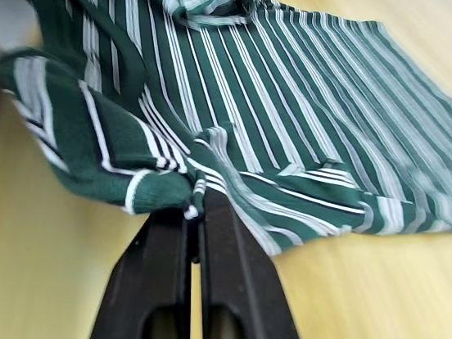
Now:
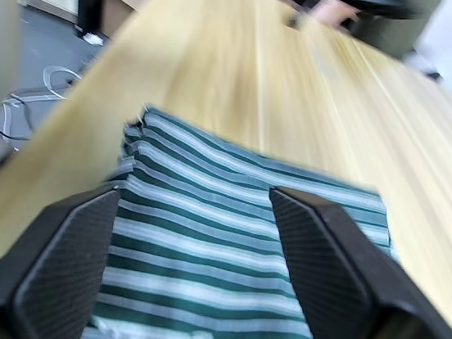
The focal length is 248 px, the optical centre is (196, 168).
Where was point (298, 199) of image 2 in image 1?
on the gripper
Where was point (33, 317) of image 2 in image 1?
on the gripper
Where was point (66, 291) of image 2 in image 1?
on the gripper
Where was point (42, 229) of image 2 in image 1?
on the gripper
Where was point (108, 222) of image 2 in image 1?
on the gripper
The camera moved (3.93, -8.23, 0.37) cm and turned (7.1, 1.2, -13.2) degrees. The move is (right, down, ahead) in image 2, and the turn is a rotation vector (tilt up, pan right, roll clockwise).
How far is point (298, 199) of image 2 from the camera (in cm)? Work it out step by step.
Match in image 1: it moves with the camera, so can't triangulate
Estimated depth ~ 7.9 cm
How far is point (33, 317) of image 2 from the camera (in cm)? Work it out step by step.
Match in image 1: it moves with the camera, so can't triangulate
Estimated depth ~ 5.3 cm
